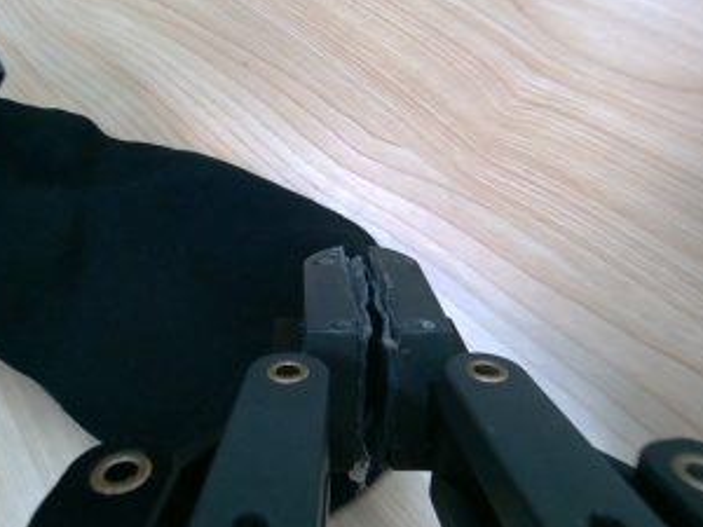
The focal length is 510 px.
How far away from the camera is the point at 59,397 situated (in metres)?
0.159

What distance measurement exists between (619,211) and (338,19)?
0.492 feet

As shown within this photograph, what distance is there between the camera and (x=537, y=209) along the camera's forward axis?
0.176 metres

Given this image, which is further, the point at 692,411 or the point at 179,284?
the point at 179,284

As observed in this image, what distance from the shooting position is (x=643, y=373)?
0.481 feet

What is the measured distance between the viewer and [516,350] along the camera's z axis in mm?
153

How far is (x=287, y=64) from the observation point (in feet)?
0.743

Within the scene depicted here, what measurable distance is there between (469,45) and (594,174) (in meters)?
0.079

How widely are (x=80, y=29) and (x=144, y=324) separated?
193 mm

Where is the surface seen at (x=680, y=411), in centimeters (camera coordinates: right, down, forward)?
(8.7, 3.9, 14.1)

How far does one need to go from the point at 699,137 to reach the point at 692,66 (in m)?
0.035

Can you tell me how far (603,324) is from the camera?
15.4 centimetres

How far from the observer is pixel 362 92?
21.2cm

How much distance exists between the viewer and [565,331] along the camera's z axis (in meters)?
0.155

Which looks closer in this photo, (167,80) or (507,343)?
(507,343)

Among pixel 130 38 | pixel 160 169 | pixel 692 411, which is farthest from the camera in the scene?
pixel 130 38

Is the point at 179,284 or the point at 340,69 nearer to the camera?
the point at 179,284

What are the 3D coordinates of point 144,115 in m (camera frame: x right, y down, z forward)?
(-0.093, -0.066, 0.222)

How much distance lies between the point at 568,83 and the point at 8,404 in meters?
0.234

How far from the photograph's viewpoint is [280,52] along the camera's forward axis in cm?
23.1

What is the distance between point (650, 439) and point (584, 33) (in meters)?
0.160

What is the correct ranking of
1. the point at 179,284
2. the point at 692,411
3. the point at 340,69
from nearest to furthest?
the point at 692,411 < the point at 179,284 < the point at 340,69

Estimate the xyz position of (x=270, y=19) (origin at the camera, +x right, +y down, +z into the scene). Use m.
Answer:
(-0.039, -0.118, 0.244)
